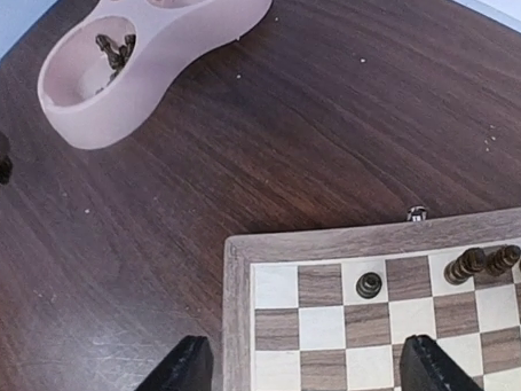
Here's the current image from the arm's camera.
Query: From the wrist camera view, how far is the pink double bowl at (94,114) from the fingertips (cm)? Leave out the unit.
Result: 32.6
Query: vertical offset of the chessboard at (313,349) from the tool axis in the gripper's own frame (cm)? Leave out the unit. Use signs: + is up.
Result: -12.8
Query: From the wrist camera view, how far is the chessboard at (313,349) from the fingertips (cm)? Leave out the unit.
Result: 16.3
